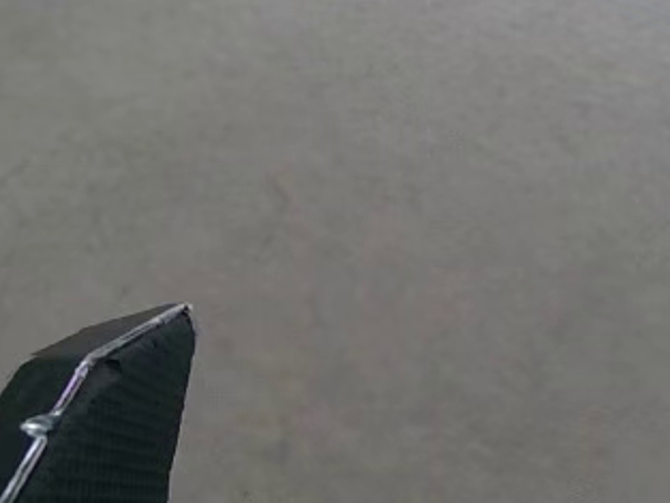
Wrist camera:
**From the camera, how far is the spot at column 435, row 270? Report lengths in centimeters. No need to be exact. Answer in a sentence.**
The spot at column 435, row 270 lies at roughly 17 cm from the camera.

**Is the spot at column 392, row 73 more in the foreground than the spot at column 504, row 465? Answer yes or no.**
No.

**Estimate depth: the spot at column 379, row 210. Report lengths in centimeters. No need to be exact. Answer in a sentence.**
The image puts the spot at column 379, row 210 at a depth of 18 cm.

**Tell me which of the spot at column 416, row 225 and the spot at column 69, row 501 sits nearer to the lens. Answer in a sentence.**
For the spot at column 416, row 225 versus the spot at column 69, row 501, closer to the camera is the spot at column 69, row 501.

